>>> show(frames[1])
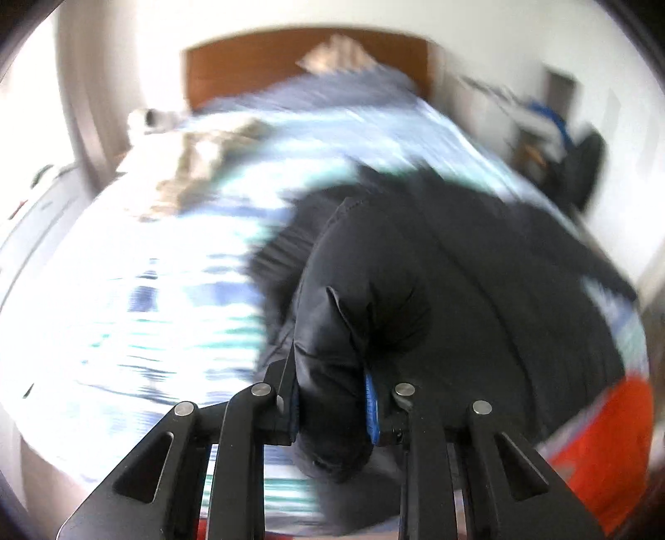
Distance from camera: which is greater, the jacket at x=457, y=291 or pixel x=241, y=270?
pixel x=241, y=270
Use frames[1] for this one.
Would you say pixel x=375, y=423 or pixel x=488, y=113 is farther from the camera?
pixel x=488, y=113
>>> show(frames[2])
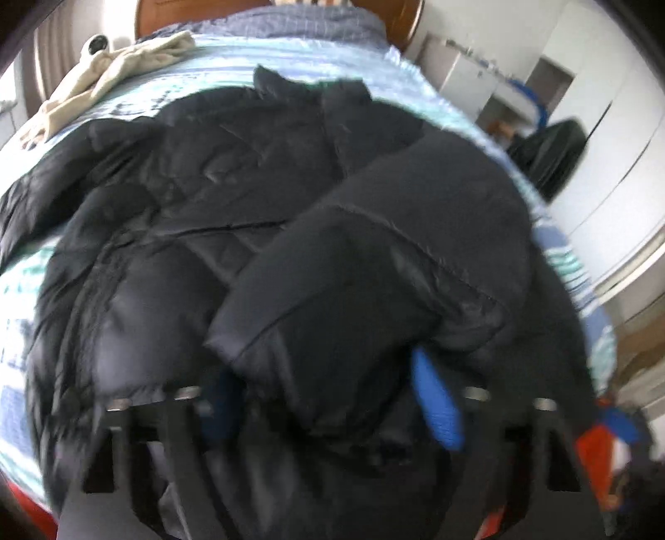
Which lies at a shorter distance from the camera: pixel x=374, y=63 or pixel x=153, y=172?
pixel x=153, y=172
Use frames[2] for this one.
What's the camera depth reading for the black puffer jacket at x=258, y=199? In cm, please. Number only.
17.4
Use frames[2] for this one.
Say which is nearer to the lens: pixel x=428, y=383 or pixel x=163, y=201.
pixel x=428, y=383
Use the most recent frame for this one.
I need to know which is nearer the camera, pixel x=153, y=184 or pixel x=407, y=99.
pixel x=153, y=184
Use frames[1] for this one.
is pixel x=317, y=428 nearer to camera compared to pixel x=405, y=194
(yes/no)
yes
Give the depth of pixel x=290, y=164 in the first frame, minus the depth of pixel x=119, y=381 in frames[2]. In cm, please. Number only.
54.3
